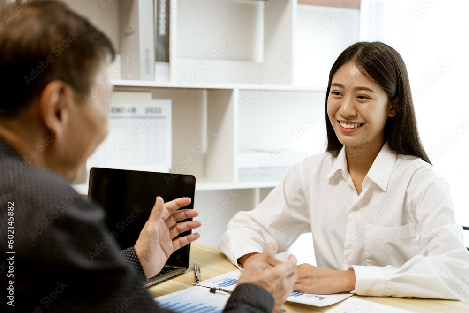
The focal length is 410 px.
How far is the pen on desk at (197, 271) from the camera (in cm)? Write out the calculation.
Endpoints: (196, 263), (196, 283)
Actual size ≈ 6.0 cm
Size in the image = 283 - 263 = 20 px
Depth = focal length × actual size / size in the image = 410 × 6.0 / 20 = 123.0 cm
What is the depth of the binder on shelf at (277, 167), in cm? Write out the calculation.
Endpoints: (238, 155), (307, 155)
Actual size ≈ 33.6 cm
Size in the image = 307 - 238 = 69 px
Depth = focal length × actual size / size in the image = 410 × 33.6 / 69 = 199.7 cm
